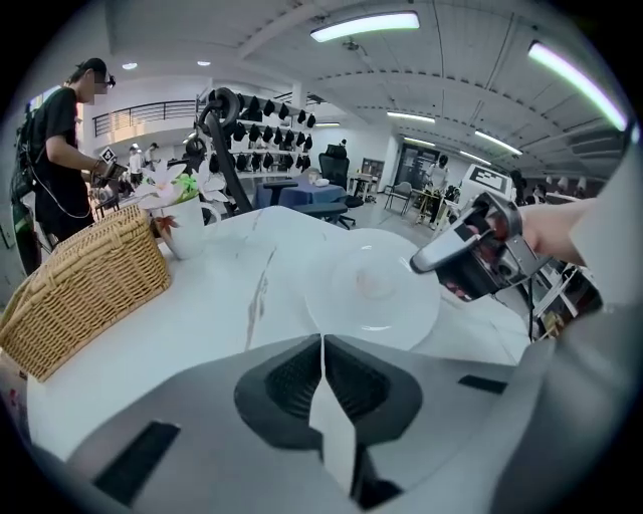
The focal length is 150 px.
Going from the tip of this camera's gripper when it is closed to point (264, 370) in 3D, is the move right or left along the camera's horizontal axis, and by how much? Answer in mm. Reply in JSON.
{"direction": "left", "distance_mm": 35}

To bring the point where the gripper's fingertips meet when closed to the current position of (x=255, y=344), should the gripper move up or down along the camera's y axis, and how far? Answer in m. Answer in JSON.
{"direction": "down", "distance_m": 0.029}

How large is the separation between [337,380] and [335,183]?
2.290 m

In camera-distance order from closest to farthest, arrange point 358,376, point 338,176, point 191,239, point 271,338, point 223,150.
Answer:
1. point 358,376
2. point 271,338
3. point 191,239
4. point 223,150
5. point 338,176

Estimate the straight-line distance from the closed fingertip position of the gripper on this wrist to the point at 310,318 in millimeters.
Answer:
56

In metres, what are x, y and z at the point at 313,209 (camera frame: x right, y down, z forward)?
(-0.025, -0.199, 0.571)

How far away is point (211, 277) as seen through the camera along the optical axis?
0.189m

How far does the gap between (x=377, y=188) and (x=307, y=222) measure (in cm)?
540.7

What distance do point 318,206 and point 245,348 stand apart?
57.5 cm

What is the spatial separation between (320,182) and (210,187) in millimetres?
1412

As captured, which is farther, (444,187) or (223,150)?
(444,187)

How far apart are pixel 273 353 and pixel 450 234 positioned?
0.595ft

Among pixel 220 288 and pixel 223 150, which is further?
pixel 223 150

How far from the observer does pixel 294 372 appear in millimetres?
75

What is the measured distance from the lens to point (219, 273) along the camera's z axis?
7.77 inches

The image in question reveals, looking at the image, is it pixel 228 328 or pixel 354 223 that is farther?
pixel 354 223

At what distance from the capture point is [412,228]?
2789 mm

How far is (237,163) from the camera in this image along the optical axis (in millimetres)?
1890

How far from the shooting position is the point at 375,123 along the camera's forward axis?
3.744 m

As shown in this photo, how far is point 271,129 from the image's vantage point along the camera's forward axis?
1969 millimetres

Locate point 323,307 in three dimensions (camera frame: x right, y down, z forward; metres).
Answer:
(0.003, 0.053, 0.164)

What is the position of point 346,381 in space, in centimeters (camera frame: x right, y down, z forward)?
(1.6, 7.7, 8.0)

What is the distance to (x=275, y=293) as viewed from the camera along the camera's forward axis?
0.604ft

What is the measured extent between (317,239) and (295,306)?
16.8cm

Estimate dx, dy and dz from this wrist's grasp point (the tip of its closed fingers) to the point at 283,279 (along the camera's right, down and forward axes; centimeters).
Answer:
(-5.9, -2.7, 9.6)

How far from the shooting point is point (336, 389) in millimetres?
89

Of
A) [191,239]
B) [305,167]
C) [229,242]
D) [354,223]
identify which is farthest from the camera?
[305,167]
